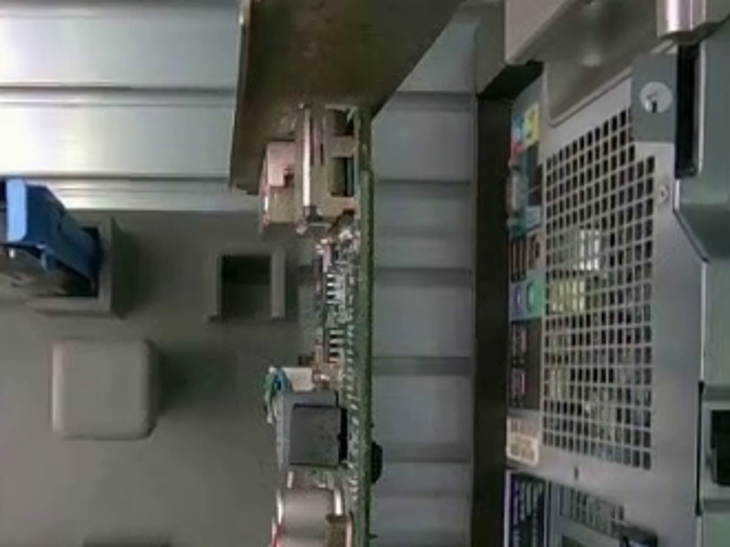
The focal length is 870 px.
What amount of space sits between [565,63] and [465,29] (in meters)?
0.069

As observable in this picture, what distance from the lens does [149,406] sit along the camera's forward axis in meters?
0.238

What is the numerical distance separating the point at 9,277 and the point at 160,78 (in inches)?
6.13

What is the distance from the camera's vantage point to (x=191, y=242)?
38.0cm

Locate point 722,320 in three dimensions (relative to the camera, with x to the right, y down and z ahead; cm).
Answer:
(9.1, 1.3, 24.1)

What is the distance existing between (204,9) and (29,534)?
0.245m

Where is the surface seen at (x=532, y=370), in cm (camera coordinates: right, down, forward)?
(6.6, 4.0, 35.9)

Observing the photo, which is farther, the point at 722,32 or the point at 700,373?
the point at 722,32

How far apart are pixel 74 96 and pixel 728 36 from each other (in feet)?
0.847

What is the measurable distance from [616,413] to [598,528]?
0.051m

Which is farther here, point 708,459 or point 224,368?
point 224,368

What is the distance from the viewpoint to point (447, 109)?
40.9cm

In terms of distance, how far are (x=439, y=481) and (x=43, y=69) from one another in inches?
10.05

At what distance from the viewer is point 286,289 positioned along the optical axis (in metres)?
0.358

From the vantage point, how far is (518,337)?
14.76 inches

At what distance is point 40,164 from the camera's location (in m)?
0.380

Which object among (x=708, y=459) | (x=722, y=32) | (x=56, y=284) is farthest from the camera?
(x=56, y=284)

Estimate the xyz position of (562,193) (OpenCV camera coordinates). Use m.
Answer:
(0.072, -0.028, 0.342)

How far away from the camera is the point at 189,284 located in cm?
37.8

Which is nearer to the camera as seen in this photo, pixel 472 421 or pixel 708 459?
pixel 708 459

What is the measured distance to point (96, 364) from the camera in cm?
23.6

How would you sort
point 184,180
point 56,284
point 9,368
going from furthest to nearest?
1. point 184,180
2. point 9,368
3. point 56,284

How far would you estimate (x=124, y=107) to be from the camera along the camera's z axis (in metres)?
0.388
